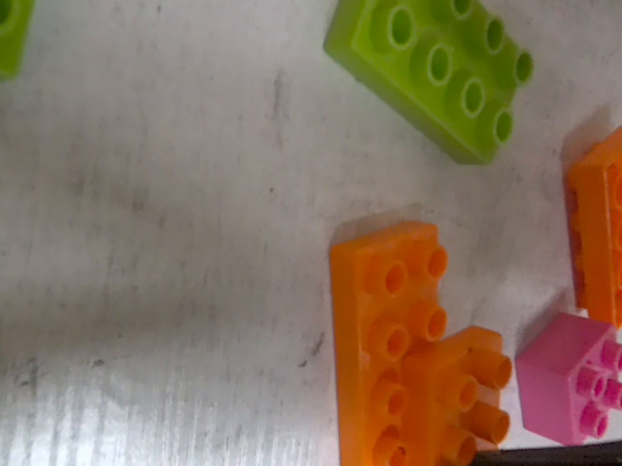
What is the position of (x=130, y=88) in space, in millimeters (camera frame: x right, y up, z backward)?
(-35, 26, -114)

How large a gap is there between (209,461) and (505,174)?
0.127 meters

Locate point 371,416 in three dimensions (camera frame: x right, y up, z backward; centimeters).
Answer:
(1.5, -4.6, -16.1)

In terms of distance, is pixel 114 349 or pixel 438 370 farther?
pixel 438 370

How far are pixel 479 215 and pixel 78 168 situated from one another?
13.1 centimetres

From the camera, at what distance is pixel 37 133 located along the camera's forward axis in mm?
102

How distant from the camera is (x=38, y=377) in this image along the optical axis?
107mm

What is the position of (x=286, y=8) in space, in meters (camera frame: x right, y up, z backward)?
(-0.007, 0.046, -0.138)

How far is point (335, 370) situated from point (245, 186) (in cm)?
5.6

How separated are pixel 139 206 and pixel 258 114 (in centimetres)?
3.4

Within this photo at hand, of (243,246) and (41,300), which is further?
(243,246)

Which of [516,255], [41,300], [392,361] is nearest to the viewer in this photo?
[41,300]

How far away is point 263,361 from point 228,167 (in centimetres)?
4.5

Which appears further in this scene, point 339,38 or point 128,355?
point 339,38

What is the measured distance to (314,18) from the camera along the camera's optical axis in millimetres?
144

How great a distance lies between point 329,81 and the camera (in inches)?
5.89

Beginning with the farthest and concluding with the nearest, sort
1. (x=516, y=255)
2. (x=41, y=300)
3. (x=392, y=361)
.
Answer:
1. (x=516, y=255)
2. (x=392, y=361)
3. (x=41, y=300)

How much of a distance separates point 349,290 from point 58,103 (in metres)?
0.081

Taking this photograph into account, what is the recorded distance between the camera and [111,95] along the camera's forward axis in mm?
111

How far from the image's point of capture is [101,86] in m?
0.110

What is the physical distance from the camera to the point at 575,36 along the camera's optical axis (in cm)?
22.3

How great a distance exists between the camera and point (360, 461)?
162 mm

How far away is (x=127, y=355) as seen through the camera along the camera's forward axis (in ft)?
0.392
